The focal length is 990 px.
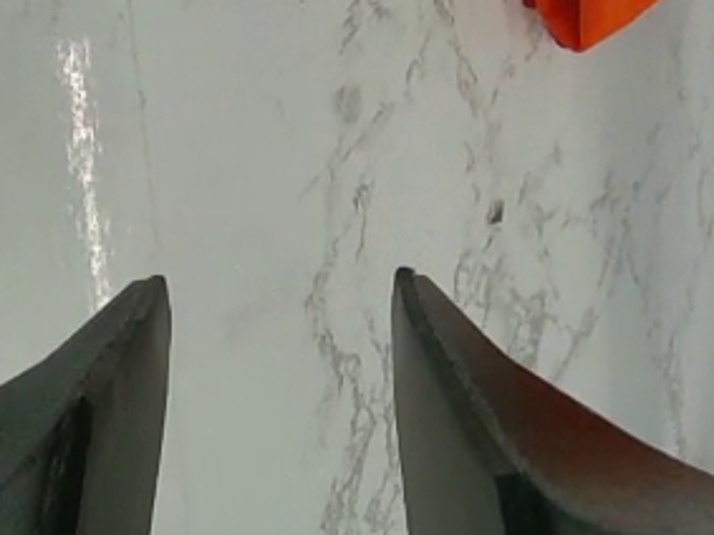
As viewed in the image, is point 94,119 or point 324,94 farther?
point 324,94

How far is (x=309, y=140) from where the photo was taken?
0.985 ft

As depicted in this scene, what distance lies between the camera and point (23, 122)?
0.23 meters

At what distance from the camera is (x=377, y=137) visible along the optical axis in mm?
325

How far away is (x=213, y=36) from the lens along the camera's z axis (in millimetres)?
266

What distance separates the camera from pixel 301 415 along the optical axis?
31.5cm

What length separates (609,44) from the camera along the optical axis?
43.6 cm

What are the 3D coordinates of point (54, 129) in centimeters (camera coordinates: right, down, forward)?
(-7.3, -3.3, 23.2)

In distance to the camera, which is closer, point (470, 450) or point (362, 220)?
point (470, 450)

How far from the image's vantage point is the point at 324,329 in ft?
1.04

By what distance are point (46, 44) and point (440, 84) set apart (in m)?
0.16

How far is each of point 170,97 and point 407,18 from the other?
0.10 metres

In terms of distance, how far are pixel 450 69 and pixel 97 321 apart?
0.25 metres

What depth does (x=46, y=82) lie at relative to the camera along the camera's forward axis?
0.749ft

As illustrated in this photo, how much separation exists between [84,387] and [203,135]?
0.578ft

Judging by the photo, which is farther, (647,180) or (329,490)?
(647,180)

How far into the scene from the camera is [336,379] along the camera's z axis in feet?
1.07

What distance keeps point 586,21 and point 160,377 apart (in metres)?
0.27

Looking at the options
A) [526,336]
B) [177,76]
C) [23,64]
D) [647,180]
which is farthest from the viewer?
[647,180]

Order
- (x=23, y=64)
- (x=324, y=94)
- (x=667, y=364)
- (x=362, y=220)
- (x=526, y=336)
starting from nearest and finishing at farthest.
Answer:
(x=23, y=64), (x=324, y=94), (x=362, y=220), (x=526, y=336), (x=667, y=364)

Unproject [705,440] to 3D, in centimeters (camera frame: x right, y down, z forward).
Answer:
(19.5, 9.6, 58.1)

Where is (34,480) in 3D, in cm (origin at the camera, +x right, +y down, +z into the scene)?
(-2.5, 1.6, 7.7)

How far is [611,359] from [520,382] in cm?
38.6
